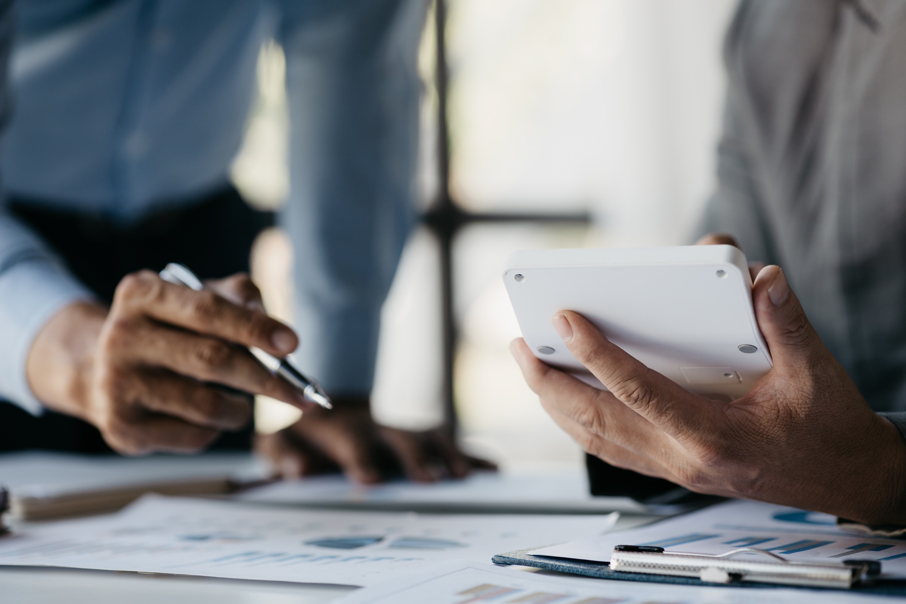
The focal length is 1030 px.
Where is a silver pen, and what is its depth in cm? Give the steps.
Position in the image: (262, 356)
Opposite edges: (166, 266), (331, 407)
Size in pixels = sqrt((331 - 166)^2 + (407 - 266)^2) = 217 px
Actual size: about 11.0 cm
Distance = focal length * actual size / size in pixels = 1030 * 11.0 / 217 = 52.2 cm
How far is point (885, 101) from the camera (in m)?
0.671
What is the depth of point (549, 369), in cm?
43.4
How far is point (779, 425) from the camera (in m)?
0.385
